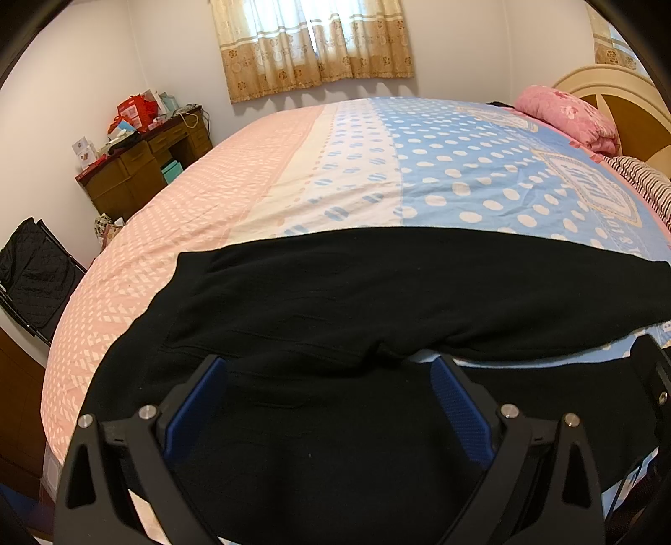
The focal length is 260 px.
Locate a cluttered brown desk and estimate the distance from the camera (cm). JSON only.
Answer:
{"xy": [143, 168], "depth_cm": 126.1}

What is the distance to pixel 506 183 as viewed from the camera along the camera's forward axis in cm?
32.5

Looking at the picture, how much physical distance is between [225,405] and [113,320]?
215mm

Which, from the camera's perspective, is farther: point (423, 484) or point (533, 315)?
point (533, 315)

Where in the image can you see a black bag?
(34, 273)

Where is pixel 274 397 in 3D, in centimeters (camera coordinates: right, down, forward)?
(-3.5, 7.3, 15.5)

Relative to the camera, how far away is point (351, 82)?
1580 millimetres

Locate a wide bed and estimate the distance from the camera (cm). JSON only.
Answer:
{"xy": [336, 168], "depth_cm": 42.2}

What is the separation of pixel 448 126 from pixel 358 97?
60.76 inches

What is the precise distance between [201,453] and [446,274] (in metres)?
0.248

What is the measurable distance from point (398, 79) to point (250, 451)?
7.551ft

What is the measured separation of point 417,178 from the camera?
35.7cm

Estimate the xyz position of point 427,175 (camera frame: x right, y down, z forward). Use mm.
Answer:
(159, -177, 362)

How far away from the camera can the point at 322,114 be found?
861 millimetres

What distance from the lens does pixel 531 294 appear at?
18.2 centimetres

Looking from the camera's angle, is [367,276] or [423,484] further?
[367,276]

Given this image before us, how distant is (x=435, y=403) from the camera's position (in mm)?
140

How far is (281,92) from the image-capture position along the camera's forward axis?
1677 mm

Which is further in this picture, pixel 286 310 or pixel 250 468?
pixel 286 310

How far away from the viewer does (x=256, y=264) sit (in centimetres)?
25.3
